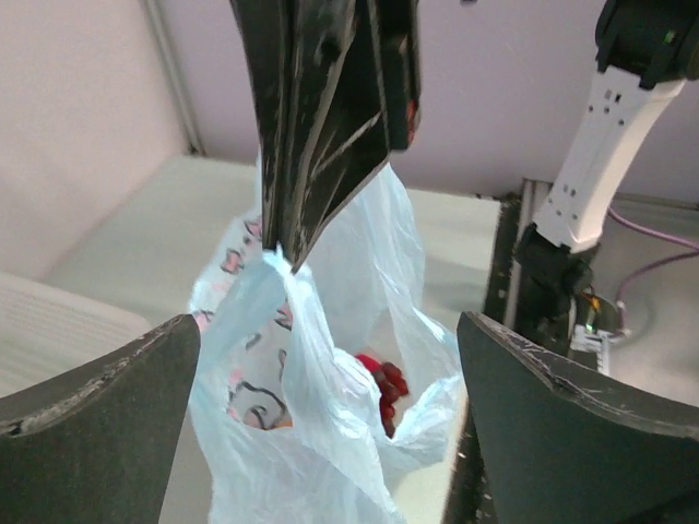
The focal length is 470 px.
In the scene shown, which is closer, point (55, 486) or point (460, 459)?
point (55, 486)

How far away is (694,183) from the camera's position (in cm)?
79.6

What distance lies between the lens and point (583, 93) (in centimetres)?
76.2

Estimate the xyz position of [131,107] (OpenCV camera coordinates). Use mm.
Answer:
(-426, -302, 898)

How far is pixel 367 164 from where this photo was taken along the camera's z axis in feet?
0.689

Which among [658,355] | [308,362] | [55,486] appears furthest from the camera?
[658,355]

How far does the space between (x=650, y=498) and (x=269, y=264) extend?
12.8 cm

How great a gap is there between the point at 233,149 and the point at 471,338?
102.7 centimetres

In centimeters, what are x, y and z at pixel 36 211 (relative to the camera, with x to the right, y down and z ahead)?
(-51.5, -8.4, 74.8)

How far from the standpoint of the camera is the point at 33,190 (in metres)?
0.736

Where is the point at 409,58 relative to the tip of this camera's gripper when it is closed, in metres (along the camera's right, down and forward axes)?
(0.031, -0.101, 0.041)

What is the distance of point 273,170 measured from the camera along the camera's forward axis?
0.564ft

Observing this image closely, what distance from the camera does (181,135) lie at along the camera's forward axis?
1.055 metres

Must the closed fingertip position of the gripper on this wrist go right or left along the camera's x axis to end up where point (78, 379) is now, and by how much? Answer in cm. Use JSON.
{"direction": "left", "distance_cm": 4.5}

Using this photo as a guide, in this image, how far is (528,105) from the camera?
2.629 feet

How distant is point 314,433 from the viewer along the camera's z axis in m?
0.192

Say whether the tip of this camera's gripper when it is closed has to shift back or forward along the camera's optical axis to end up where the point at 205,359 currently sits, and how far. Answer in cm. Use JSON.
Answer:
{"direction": "forward", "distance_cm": 3.6}

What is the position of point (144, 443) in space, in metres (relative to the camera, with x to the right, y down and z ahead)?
(-0.046, 0.041, 0.104)

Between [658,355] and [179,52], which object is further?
[179,52]

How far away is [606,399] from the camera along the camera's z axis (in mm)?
79

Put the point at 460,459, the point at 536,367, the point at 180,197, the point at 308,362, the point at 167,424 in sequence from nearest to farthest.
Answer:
the point at 536,367 → the point at 167,424 → the point at 308,362 → the point at 460,459 → the point at 180,197

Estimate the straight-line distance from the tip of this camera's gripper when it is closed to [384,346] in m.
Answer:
0.497

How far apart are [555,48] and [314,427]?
74.5 centimetres

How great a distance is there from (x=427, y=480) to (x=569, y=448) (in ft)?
1.616

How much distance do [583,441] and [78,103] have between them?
0.919 m

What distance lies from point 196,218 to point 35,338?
32.8 cm

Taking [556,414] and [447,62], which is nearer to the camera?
[556,414]
